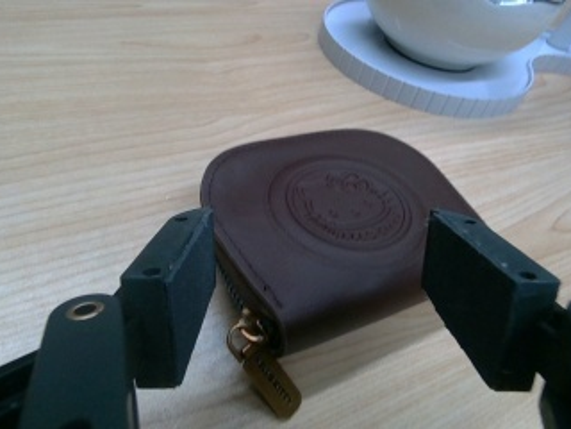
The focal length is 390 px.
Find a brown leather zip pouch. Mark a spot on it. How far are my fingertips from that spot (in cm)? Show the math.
Where the fingertips would meet: at (316, 240), depth ≈ 11.4 cm
Brown leather zip pouch: at (322, 199), depth ≈ 14.9 cm
Ahead = object depth - fingertip depth = 14.9 - 11.4 = 3.5 cm
Right of the fingertips ≈ 0.5 cm
Down from the fingertips ≈ -1.3 cm
Distance = sqrt(ahead^2 + right^2 + down^2) = sqrt(3.5^2 + 0.5^2 + (-1.3)^2) = 3.8 cm
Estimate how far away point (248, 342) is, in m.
0.118
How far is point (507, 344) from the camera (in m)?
0.070
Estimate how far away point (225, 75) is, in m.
0.249
